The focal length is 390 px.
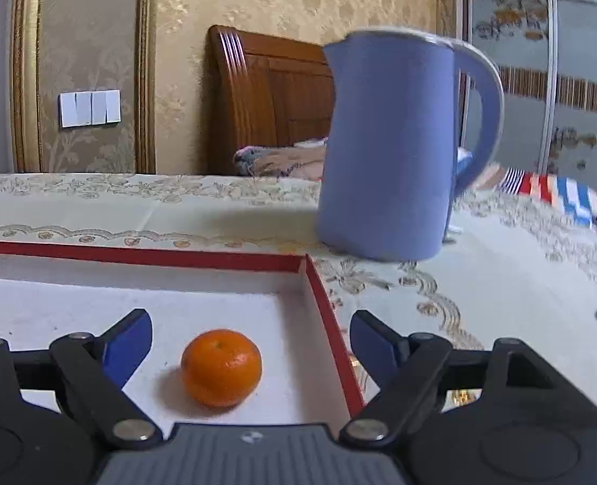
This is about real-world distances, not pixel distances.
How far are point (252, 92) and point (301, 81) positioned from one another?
0.28m

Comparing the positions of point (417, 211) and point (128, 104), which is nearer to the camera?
point (417, 211)

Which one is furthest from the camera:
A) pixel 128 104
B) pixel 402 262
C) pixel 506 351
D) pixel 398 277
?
pixel 128 104

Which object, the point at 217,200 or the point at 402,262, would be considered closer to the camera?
the point at 402,262

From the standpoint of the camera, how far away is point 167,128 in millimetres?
1149

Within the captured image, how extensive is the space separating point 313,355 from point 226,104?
1093 mm

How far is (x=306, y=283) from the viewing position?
30.6 centimetres

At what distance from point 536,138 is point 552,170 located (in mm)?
313

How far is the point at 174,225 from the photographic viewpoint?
441 millimetres

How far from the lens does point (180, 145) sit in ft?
3.94

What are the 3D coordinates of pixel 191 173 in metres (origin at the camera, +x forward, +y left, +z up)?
(1.278, 0.352, 0.229)

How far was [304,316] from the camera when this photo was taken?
289 mm

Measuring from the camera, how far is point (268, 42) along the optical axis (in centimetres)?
130.0

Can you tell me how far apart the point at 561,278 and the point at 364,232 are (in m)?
0.24

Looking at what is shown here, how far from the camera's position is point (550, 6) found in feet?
8.12

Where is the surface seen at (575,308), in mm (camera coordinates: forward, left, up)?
(326, -279, -69)

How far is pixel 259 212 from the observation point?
1.665 feet

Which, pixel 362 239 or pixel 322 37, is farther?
pixel 322 37

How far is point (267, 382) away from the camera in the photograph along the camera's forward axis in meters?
0.23

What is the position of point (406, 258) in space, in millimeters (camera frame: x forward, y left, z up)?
(407, -113, -17)

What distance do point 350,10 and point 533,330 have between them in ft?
6.01

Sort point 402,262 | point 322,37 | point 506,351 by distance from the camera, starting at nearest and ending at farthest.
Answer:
point 506,351 → point 402,262 → point 322,37

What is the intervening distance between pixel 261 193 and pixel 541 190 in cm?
175.0
